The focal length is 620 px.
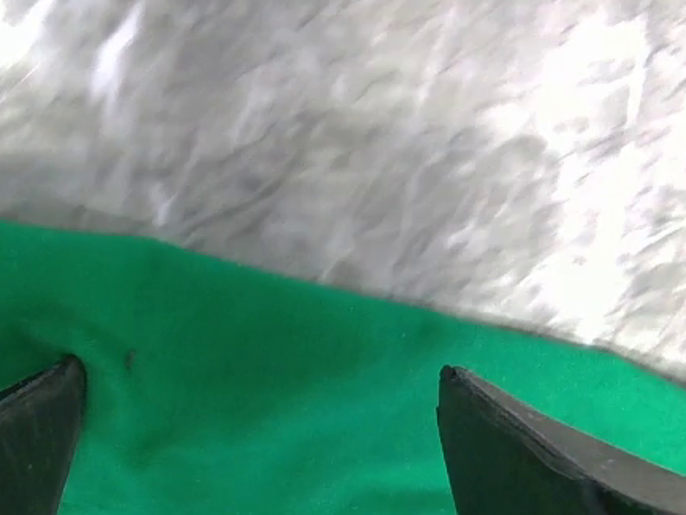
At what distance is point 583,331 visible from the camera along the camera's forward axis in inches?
8.06

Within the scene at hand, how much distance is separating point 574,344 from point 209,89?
14.0 centimetres

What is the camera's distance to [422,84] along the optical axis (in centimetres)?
15.5

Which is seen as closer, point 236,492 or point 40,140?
point 40,140

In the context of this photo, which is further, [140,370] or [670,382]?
[670,382]

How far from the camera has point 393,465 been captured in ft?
0.62

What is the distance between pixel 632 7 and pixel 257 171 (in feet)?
0.34

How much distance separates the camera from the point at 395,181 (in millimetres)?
161

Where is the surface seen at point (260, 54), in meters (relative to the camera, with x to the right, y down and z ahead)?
(-0.018, -0.044, 0.138)

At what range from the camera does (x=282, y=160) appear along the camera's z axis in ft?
0.48

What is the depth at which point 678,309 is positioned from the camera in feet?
0.71

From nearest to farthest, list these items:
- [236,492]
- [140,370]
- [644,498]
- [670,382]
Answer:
[644,498] → [140,370] → [236,492] → [670,382]

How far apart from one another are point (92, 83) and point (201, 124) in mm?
24

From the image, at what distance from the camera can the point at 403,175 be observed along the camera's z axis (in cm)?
16.1

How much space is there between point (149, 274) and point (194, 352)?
2.4cm

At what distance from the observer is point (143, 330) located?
0.15 m

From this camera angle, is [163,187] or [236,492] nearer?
[163,187]

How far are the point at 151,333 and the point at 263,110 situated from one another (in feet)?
0.20

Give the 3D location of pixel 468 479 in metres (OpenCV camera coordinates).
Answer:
(0.025, 0.045, 0.124)

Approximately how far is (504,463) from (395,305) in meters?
0.07

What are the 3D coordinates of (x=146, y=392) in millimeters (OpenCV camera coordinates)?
(-50, 34, 151)

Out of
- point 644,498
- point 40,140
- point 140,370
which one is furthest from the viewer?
point 140,370

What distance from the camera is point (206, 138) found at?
13.9 cm
